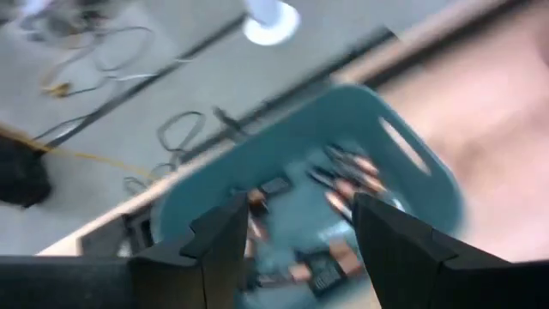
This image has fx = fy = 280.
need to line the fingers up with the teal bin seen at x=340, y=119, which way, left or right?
right
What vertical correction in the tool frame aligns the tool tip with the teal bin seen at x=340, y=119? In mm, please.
up: 2 mm
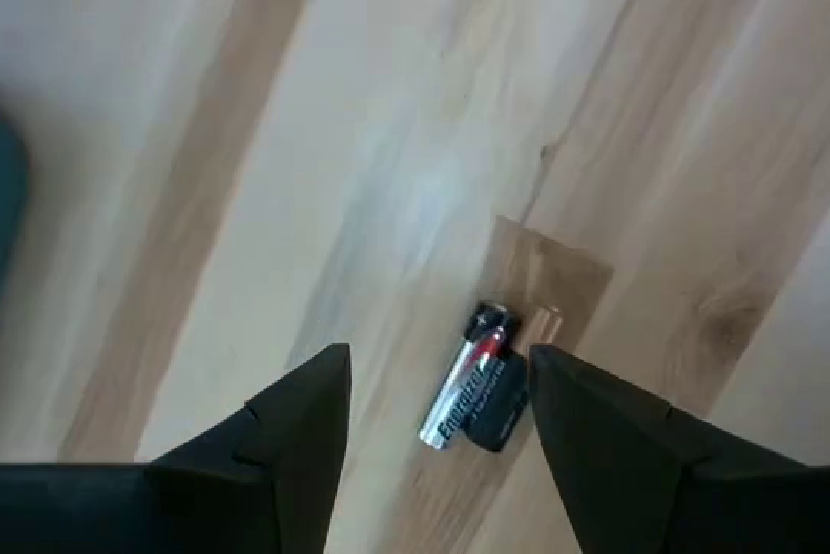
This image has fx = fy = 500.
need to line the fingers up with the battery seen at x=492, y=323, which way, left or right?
right
